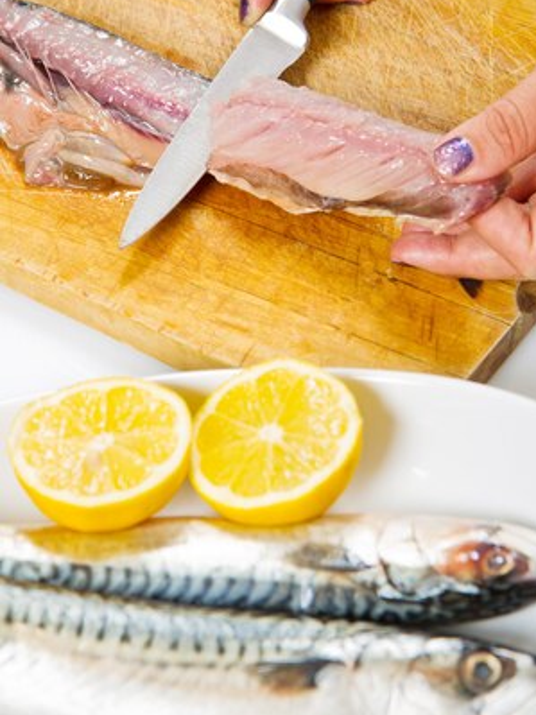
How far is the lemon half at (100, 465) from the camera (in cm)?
74.9
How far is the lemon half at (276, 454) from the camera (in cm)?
75.3
